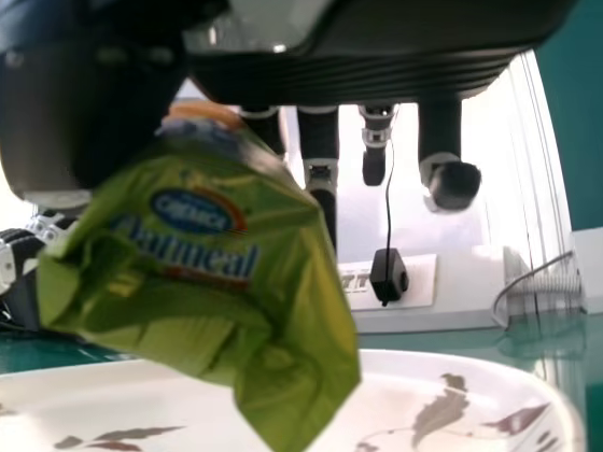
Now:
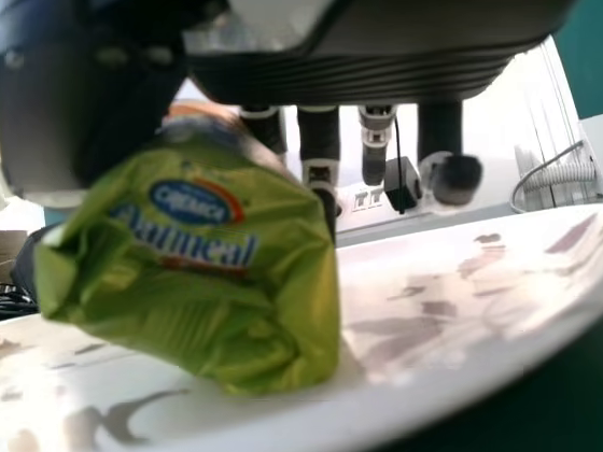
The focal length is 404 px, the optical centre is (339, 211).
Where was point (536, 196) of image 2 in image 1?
[520, 301]
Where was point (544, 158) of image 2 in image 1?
[532, 265]
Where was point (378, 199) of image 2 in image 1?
[363, 284]
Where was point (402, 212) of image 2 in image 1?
[385, 304]
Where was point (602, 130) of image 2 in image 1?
[592, 243]
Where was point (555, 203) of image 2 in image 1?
[537, 310]
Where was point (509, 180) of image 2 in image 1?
[493, 284]
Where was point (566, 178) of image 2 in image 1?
[551, 288]
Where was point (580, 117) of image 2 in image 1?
[574, 229]
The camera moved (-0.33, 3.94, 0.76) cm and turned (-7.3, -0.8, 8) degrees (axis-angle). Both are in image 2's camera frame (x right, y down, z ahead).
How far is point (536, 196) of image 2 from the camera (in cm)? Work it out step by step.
In image 1: (520, 301)
Lens distortion: too large to triangulate
Depth ≈ 46.8 cm
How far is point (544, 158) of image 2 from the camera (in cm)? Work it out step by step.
In image 1: (532, 265)
Lens distortion: too large to triangulate
Depth ≈ 49.8 cm
